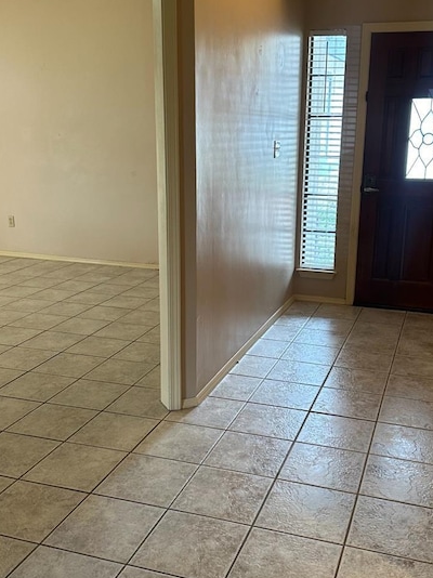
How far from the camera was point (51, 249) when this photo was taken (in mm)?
6612

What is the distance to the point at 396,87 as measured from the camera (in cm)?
444

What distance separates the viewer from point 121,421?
297 cm

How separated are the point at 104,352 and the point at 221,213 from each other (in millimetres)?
1259

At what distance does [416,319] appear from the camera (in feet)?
14.9

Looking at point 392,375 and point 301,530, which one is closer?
point 301,530

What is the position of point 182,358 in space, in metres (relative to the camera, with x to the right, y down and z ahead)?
(-0.17, 0.34, 3.04)

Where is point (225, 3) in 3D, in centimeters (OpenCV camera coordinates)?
(5, -141, 307)

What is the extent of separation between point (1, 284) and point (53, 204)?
4.08 feet

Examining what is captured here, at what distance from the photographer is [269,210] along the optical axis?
4.09 m

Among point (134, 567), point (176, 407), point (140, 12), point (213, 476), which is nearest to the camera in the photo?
point (134, 567)

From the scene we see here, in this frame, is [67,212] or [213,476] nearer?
[213,476]

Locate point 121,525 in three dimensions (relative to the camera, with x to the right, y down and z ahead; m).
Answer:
(-0.34, 0.84, 2.18)

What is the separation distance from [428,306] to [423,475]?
2423mm

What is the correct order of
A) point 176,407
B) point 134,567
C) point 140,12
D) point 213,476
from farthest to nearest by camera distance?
point 140,12 > point 176,407 > point 213,476 > point 134,567

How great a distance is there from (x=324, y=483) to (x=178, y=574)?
0.76 meters

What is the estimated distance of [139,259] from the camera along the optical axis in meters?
6.30

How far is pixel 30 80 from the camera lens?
244 inches

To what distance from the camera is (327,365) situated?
12.0ft

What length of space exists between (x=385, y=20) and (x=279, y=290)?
81.0 inches

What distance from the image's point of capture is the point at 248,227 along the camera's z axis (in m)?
3.72

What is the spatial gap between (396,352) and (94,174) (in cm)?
368

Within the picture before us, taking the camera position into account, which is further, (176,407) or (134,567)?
(176,407)
